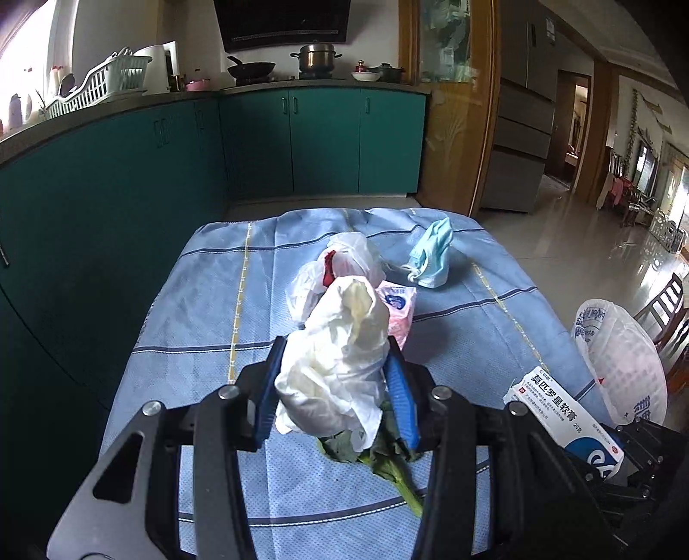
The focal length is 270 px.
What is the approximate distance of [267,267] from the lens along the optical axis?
342mm

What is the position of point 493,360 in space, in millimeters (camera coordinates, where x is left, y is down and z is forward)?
(-160, 84, 223)

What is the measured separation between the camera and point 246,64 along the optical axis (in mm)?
1189

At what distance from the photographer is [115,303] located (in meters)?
0.502

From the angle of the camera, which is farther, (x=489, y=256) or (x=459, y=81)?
(x=459, y=81)

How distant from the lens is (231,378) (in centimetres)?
21.5

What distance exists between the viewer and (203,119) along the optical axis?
104.4cm

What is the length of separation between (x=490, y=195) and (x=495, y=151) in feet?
1.117

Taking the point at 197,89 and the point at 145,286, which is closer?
the point at 145,286

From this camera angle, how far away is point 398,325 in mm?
197

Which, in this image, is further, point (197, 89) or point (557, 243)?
point (557, 243)

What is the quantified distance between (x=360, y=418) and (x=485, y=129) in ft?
4.219

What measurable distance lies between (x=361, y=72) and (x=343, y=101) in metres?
0.250

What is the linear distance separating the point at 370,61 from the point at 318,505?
2.305 m

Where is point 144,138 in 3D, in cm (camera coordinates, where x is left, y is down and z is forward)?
(60.2, -44.0, 59.6)

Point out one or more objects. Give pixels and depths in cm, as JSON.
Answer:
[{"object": "tissue", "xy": [340, 362], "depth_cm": 10.3}]

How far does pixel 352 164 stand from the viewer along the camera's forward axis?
159.1cm

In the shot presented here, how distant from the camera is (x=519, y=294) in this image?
296 mm
